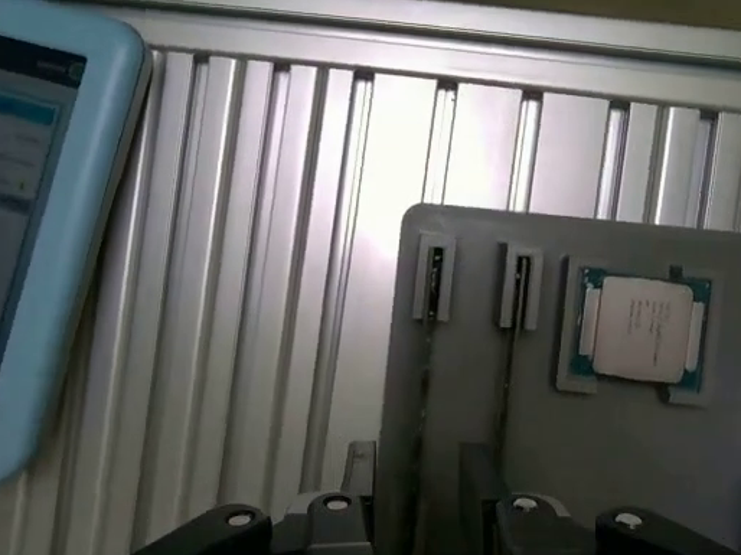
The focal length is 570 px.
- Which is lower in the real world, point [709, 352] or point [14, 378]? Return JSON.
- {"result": "point [709, 352]"}
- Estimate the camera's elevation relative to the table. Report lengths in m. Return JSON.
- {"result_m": 0.265}
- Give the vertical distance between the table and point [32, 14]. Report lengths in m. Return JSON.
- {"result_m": 0.032}
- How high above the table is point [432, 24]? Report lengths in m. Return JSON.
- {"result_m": 0.000}
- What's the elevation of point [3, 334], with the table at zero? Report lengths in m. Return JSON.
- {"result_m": 0.034}
